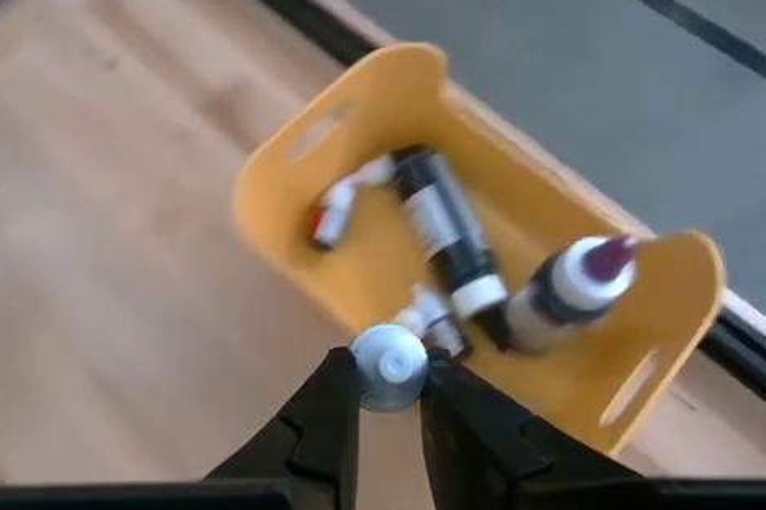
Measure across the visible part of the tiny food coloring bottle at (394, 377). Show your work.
Physical span ≈ 1.6 cm
Edge pixels: (383, 325), (401, 410)
Span in the image = √((401 - 383)² + (410 - 325)²) = 87 px
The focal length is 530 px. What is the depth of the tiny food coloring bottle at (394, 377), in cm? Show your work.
Depth = focal length × physical span / span in the image = 530 × 1.6 / 87 = 9.7 cm
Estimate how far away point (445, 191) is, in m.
0.29
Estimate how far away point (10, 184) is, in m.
0.34
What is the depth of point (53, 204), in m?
0.34
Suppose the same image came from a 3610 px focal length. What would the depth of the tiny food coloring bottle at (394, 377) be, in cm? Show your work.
Depth = focal length × physical span / span in the image = 3610 × 1.6 / 87 = 66.4 cm
